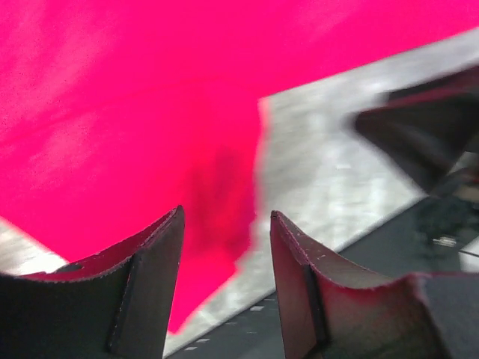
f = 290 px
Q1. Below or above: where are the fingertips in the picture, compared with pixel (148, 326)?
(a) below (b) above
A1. (b)

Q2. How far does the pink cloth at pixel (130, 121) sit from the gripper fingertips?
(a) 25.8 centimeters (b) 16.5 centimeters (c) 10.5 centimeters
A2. (c)

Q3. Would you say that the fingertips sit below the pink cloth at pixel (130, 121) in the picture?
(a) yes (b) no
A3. (a)

